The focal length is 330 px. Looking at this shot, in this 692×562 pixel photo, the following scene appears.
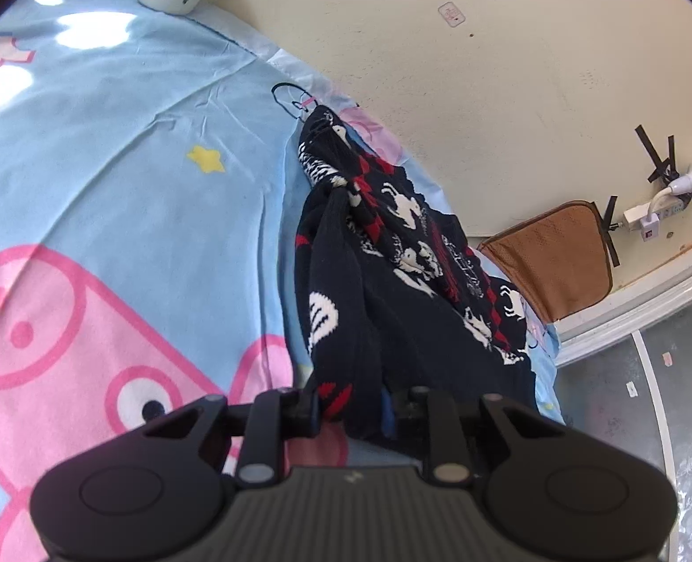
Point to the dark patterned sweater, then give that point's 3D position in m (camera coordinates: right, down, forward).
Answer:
(402,277), at (0.045, -0.003, 0.261)

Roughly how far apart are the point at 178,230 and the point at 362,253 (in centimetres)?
13.2

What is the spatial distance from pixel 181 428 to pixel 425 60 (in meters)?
0.453

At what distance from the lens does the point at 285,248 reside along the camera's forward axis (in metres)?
0.205

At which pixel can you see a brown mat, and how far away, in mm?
(549, 260), 557 mm

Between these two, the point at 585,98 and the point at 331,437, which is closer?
the point at 331,437

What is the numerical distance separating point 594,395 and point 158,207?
0.856m

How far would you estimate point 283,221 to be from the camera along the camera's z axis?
21.5 centimetres

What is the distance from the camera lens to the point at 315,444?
0.482 ft

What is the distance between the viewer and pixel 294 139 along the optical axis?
0.277 metres

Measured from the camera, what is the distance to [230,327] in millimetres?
152

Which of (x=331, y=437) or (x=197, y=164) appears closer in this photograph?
(x=331, y=437)

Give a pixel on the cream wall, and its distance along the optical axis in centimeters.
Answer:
[501,96], 37.0 centimeters

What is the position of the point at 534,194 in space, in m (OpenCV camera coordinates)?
(0.319, -0.151, 0.481)

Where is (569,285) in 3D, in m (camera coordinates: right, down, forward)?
(0.490, 0.005, 0.607)

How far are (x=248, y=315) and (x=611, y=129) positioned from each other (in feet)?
1.892

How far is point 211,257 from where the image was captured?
0.163 metres

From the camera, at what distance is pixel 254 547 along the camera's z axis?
0.038 meters

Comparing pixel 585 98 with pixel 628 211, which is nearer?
pixel 585 98

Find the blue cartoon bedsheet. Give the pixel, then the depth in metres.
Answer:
[138, 179], 0.146 metres

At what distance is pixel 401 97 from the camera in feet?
1.304
